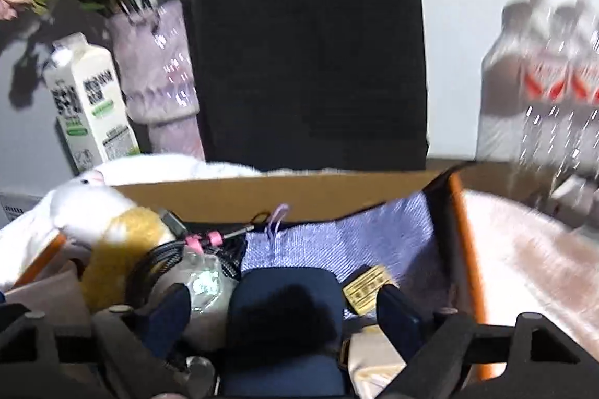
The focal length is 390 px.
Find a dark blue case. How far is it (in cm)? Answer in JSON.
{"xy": [284, 324], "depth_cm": 20.9}
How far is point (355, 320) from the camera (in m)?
0.23
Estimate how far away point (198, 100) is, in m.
0.46
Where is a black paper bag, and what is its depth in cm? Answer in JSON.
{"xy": [310, 32], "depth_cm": 36.0}
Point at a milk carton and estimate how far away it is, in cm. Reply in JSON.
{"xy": [93, 105], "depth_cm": 44.1}
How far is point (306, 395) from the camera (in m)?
0.18
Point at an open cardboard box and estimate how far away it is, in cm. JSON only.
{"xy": [284, 191], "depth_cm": 30.6}
